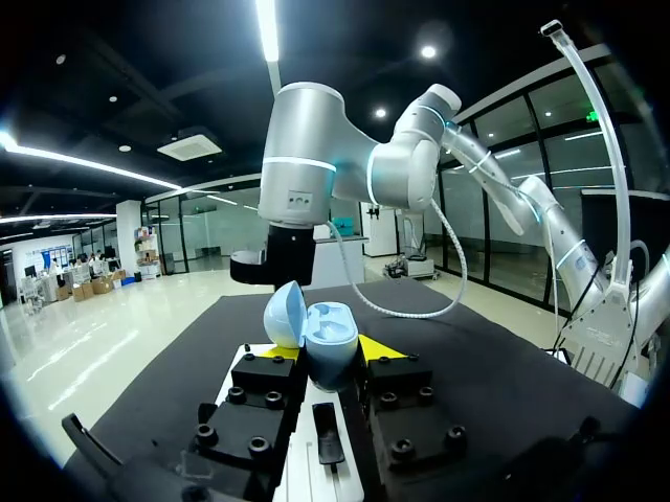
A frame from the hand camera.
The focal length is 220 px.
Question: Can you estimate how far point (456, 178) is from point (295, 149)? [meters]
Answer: The real-world distance between point (295, 149) and point (456, 178) is approximately 3.41 meters.

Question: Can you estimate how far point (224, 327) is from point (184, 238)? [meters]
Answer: The real-world distance between point (184, 238) and point (224, 327) is approximately 5.45 meters.

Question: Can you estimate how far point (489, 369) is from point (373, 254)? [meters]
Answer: The real-world distance between point (373, 254) and point (489, 369) is approximately 4.36 meters.

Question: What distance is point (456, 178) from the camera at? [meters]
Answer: The depth of point (456, 178) is 2.88 meters.

